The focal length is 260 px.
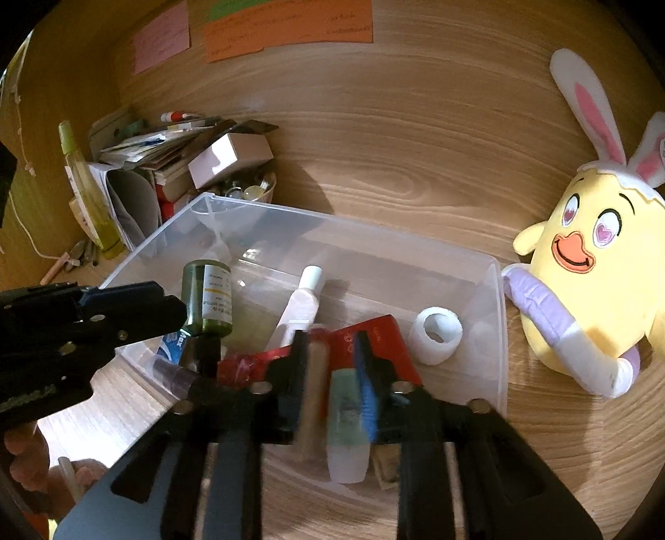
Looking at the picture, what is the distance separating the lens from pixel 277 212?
19.4cm

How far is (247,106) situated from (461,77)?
0.236 metres

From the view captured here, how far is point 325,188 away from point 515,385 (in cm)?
28.3

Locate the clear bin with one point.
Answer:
[497, 332]

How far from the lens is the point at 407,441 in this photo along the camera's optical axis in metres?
0.055

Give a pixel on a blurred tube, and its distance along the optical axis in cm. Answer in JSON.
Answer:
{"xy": [314, 386], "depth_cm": 13.5}

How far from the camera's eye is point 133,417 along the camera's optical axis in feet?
0.458

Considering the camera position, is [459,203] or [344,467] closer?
[344,467]

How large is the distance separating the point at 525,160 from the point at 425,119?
0.108 meters

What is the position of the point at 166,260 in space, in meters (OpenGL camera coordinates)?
(-0.138, 0.013, -0.188)

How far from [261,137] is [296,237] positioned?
0.499ft

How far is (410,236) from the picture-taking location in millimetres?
168

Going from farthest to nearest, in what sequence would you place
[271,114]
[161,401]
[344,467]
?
[271,114] > [161,401] > [344,467]

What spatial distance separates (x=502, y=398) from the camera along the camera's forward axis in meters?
0.087

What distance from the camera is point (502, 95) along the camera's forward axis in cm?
14.6

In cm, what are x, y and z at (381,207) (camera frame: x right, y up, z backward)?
(6.1, 7.8, -28.1)

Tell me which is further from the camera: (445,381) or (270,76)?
(270,76)

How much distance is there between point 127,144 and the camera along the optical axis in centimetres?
21.7

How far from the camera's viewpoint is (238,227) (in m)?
0.226
